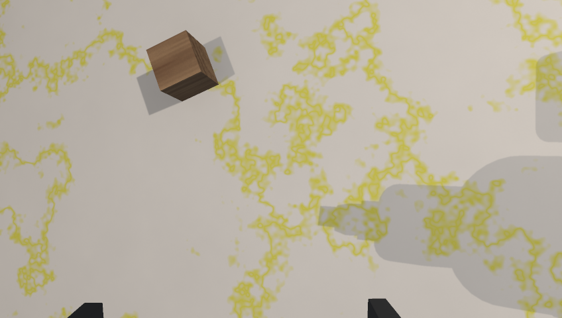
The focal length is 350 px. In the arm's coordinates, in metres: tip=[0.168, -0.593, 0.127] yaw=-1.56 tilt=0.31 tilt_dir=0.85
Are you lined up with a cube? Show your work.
Cube: pixel (181, 66)
Where the gripper would land: (297, 248)
Offset right in the picture ≈ -0.067 m
Offset up in the picture ≈ 0.116 m
Picture right, in the arm's axes = (cos(yaw), sin(yaw)) = (cos(-1.56), sin(-1.56)) = (0.011, -1.000)
Picture up, in the arm's axes = (-sin(yaw), cos(yaw)) = (1.000, 0.011)
Move = offset right * picture right + offset up * picture up = -0.067 * (0.011, -1.000) + 0.116 * (1.000, 0.011) = (0.115, 0.068) m
Target = tip + move = (0.168, -0.593) + (0.115, 0.068) = (0.283, -0.525) m
Length of the move = sqrt(0.115^2 + 0.068^2) = 0.134 m
Lined up (within 0.02 m)? 0.134 >= 0.02, so no
